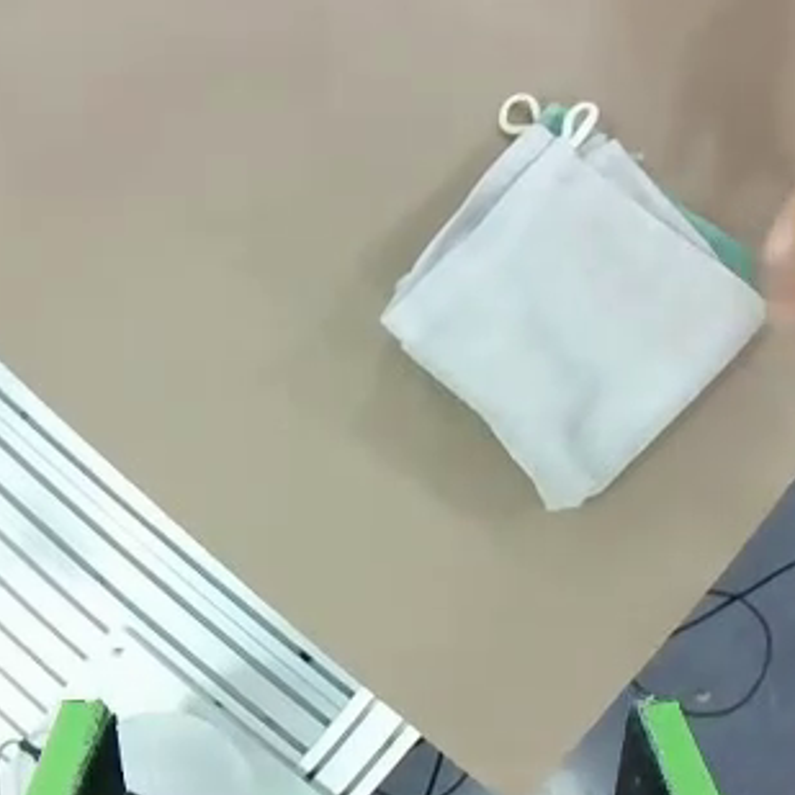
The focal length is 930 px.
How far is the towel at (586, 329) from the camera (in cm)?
55.6
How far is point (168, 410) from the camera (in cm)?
58.9
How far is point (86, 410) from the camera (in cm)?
59.2
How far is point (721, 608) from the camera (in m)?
1.45
